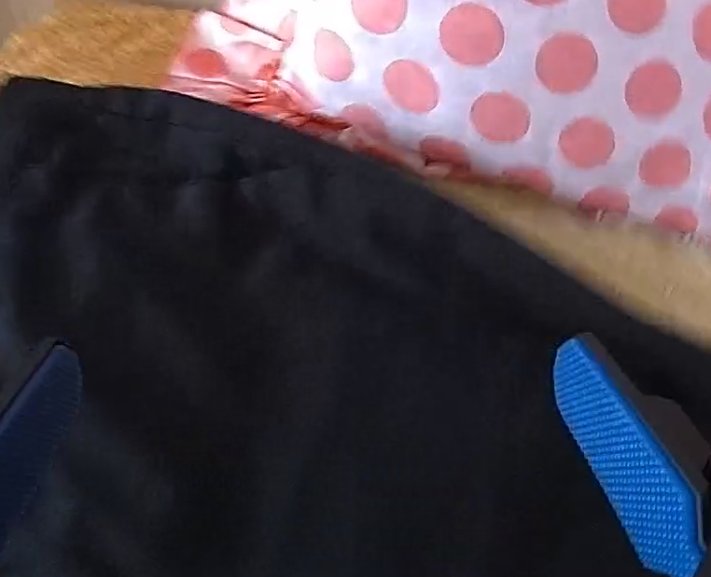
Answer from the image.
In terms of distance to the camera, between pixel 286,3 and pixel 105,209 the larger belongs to pixel 286,3.
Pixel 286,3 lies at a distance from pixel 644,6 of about 0.188 meters.
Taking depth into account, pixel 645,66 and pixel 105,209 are 0.253 meters apart.
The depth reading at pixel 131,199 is 0.242 meters.
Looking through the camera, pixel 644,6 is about 0.206 meters away.
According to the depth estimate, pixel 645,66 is 0.223 meters from the camera.
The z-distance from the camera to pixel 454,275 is 0.246 meters.
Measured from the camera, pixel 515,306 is 0.242 meters away.
